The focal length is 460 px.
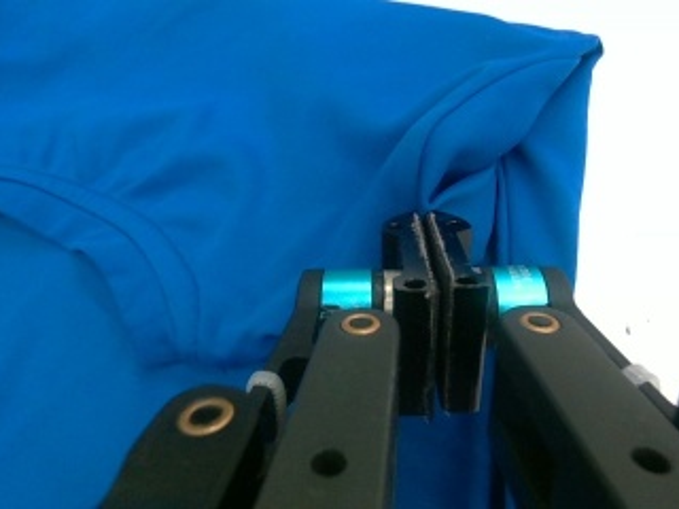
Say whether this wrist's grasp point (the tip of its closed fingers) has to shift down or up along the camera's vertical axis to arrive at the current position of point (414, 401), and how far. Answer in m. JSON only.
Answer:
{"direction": "down", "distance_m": 0.021}

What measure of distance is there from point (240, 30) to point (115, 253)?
0.099 metres

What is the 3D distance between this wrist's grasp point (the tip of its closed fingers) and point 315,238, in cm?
2.8

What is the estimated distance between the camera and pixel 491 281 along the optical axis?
83mm

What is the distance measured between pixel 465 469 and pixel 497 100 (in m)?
0.085

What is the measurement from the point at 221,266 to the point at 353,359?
2.68 inches

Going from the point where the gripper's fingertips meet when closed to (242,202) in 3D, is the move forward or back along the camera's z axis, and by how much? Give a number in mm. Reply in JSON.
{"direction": "forward", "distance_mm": 25}

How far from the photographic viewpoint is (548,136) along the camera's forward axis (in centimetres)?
11.4

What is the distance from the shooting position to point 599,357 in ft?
0.199

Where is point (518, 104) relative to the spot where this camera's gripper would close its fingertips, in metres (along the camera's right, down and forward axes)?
(0.028, -0.044, 0.002)

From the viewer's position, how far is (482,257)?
0.344 feet

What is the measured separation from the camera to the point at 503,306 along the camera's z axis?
3.18 inches

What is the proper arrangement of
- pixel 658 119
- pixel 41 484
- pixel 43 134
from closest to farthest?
pixel 41 484 < pixel 658 119 < pixel 43 134

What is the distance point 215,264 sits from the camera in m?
0.124

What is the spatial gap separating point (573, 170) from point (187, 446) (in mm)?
102

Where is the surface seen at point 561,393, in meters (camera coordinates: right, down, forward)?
(0.028, 0.017, 0.056)

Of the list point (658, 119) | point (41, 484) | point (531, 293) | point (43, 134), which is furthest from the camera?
point (43, 134)

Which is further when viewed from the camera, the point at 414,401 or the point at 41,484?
the point at 41,484

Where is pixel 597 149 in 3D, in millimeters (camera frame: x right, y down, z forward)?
(73, -30, 125)

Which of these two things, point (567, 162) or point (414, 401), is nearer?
point (414, 401)

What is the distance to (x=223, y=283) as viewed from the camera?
119 mm

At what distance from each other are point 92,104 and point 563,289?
18.8 centimetres

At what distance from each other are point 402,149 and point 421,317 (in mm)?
50

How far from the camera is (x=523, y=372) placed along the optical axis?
2.49 inches

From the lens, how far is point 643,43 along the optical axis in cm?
14.1

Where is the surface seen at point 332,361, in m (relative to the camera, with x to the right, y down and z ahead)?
(-0.001, 0.015, 0.064)

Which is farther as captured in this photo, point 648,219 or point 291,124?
point 291,124
